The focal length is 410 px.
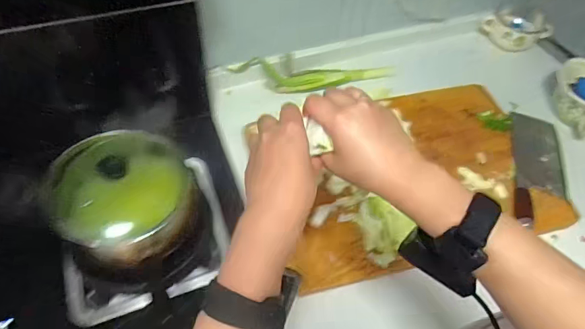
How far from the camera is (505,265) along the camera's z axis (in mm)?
304

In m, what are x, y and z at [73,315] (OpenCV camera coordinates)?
(-0.330, 0.227, 0.623)

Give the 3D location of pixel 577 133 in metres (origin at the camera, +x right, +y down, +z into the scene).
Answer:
(0.573, -0.063, 0.828)

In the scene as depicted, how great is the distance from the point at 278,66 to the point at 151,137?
0.409 m

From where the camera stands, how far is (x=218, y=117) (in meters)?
0.885

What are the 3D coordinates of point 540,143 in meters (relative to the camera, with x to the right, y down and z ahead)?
(0.482, -0.041, 0.801)

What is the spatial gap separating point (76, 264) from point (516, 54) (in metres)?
1.005

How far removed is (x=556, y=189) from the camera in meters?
0.760

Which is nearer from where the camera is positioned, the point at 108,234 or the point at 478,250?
the point at 478,250

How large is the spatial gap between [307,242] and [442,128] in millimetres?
368

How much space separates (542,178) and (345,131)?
61.2cm

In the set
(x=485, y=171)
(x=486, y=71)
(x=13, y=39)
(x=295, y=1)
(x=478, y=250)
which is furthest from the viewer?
(x=486, y=71)

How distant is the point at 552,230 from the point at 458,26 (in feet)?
1.645

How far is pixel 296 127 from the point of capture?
1.201ft

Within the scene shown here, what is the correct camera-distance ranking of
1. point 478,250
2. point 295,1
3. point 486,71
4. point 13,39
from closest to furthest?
point 478,250 → point 13,39 → point 295,1 → point 486,71

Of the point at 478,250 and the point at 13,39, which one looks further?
the point at 13,39

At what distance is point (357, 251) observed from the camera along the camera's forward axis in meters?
0.686

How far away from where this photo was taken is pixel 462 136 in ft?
2.688

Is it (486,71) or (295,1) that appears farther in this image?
(486,71)

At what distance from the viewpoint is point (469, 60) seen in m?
0.995

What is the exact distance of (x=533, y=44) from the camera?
94.7 centimetres

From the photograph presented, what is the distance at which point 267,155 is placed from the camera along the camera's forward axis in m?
0.349

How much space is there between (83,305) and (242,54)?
22.26 inches
